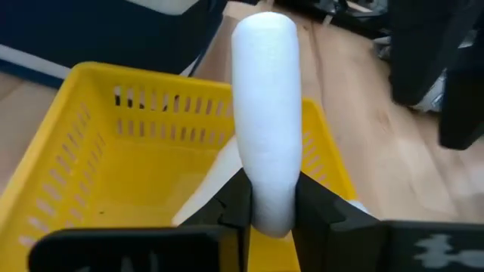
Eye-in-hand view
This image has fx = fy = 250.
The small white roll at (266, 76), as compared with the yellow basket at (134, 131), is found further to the right in the image.
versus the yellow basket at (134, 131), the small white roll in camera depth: closer
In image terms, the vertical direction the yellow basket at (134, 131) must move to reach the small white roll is up.
